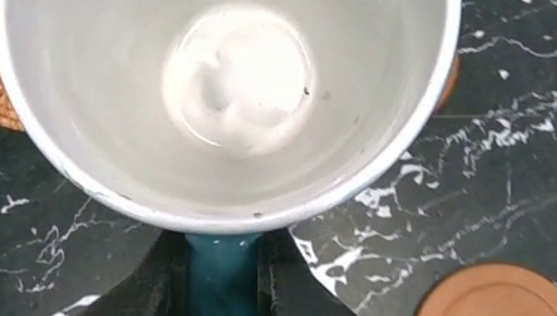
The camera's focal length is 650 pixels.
How far is the spot at 250,79 from me, looking through this camera? In cm, please. A rough figure will do. Leave out the unit. 15
Depth to the spot at 359,219, please. In cm, please. A rough figure will do. Leave out the unit. 35
Of the two, the spot at 408,54 and the spot at 438,210, which is closest to the camera? spot at 408,54
camera to the spot at 423,263 distance pls
In cm, please. A rough figure will do. Leave out the unit. 34
Estimate the real-world distance between the spot at 81,277 and the spot at 43,190. In cm, please. A rough figure will do. Leave out the unit. 5
depth of the spot at 43,190
In cm, please. A rough figure will do. Leave out the unit. 35
